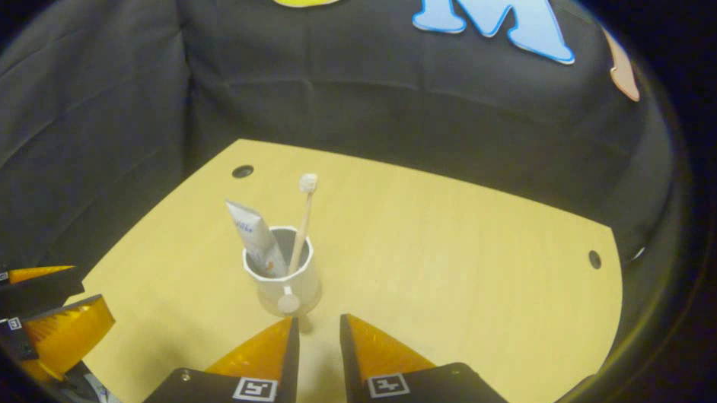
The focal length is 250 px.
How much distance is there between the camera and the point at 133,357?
0.494ft

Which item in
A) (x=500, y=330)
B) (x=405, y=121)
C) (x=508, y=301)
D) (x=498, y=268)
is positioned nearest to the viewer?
(x=500, y=330)

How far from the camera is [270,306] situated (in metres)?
0.246

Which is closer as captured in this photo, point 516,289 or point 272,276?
point 272,276

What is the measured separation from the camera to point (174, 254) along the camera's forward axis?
0.294 meters

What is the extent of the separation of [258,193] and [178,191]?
178mm

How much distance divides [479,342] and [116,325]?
1.579ft

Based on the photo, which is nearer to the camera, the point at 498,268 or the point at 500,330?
the point at 500,330

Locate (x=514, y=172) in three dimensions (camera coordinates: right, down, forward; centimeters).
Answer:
(35.2, -8.1, 47.9)

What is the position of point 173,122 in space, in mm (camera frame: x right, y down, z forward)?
(-727, -403, 781)

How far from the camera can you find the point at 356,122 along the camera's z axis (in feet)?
1.915

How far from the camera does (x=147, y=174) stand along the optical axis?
0.715 meters

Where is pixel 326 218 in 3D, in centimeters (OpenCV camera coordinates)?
(-4.7, 2.9, 37.9)

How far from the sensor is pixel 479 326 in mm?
245

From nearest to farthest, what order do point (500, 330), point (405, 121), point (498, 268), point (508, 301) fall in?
point (500, 330)
point (508, 301)
point (498, 268)
point (405, 121)

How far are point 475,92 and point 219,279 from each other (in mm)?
574

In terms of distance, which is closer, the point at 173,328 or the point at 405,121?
the point at 173,328

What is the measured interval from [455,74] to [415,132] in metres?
0.181

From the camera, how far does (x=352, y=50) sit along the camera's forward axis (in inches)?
18.47

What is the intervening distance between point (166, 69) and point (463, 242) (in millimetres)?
1129

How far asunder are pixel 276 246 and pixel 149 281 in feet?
0.776

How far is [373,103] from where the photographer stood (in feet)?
1.760

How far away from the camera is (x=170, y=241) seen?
1.025ft
